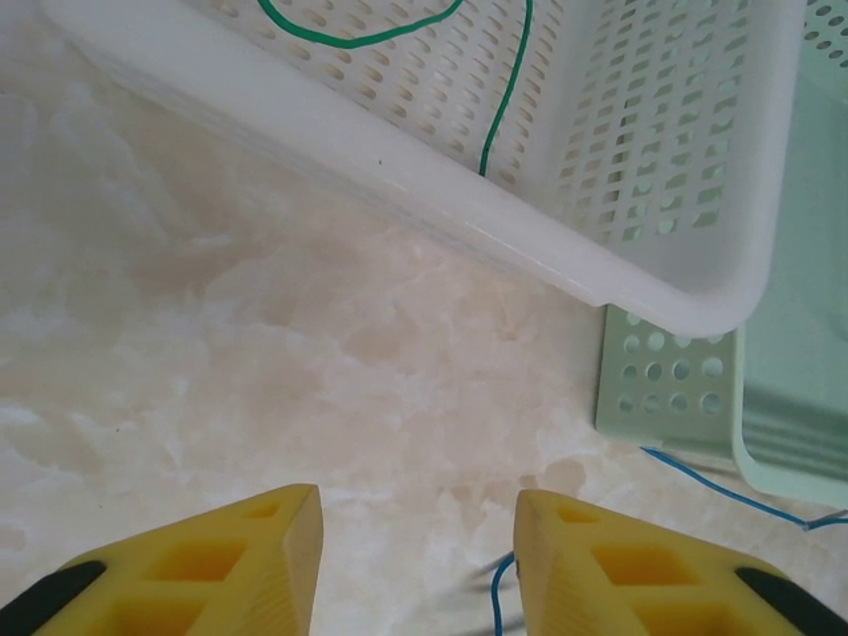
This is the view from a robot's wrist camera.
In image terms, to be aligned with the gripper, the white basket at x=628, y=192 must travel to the left.
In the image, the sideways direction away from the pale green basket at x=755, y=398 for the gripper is left.
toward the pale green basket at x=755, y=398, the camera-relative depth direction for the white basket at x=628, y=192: farther
